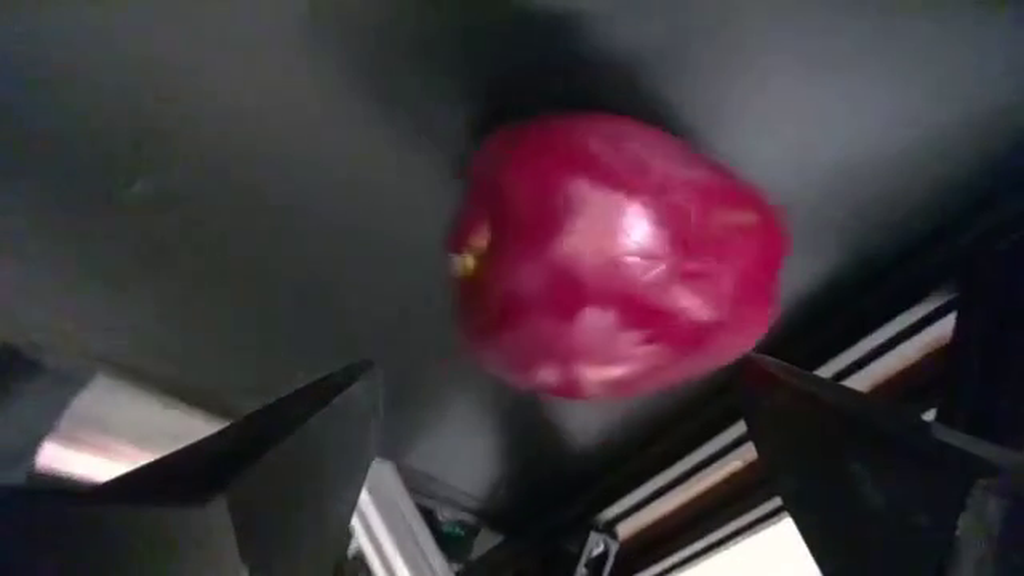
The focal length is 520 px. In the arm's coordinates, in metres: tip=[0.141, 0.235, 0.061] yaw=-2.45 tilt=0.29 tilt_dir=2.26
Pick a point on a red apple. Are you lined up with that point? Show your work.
Red apple: at (616, 258)
Where the gripper would land: (569, 364)
Offset right in the image ≈ 0.009 m
Offset up in the image ≈ 0.022 m
Image right, in the arm's axes = (cos(yaw), sin(yaw)) = (cos(-2.45), sin(-2.45)) = (-0.770, -0.638)
Image up, in the arm's axes = (-sin(yaw), cos(yaw)) = (0.638, -0.770)
Move = offset right × image right + offset up × image up = 0.009 × (-0.770, -0.638) + 0.022 × (0.638, -0.770) = (0.007, -0.023) m
Target = tip + move = (0.141, 0.235) + (0.007, -0.023) = (0.148, 0.212) m
Distance to move = √(0.007² + (-0.023)²) = 0.024 m
Lined up (within 0.02 m)? 0.024 ≥ 0.02, so no
